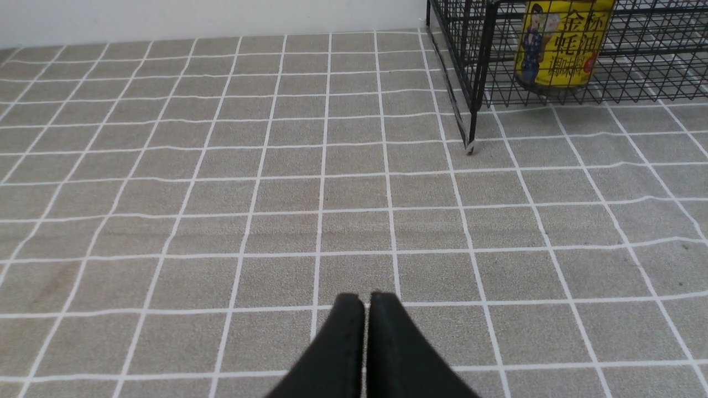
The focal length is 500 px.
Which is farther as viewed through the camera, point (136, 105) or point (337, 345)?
point (136, 105)

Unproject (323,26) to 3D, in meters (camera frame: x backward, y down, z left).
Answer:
(-0.565, -0.202, 0.037)

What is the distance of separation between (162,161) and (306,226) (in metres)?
0.142

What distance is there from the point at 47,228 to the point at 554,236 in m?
0.336

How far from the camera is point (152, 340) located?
0.271 m

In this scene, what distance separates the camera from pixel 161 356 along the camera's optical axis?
263mm

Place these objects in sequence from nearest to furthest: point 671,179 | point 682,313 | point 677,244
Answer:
point 682,313 < point 677,244 < point 671,179

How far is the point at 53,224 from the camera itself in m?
0.343

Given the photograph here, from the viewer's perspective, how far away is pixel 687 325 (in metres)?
0.268

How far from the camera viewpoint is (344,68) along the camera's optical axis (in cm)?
50.8

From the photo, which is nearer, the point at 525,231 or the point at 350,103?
the point at 525,231

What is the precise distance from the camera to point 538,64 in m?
0.399

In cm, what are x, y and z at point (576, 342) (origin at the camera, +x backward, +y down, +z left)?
(-26.2, 7.2, -11.5)

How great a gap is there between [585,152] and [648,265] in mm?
118

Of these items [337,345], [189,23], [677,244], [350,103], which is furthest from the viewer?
[189,23]

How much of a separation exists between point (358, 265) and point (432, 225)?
59 mm

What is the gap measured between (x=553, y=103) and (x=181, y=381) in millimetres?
375

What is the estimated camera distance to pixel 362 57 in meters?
0.528

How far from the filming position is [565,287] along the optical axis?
0.952 feet

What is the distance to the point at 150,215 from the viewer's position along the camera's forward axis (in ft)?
1.140

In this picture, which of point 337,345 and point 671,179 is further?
point 671,179

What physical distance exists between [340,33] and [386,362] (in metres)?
0.538

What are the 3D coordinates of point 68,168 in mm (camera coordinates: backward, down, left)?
(-390, -28, 223)
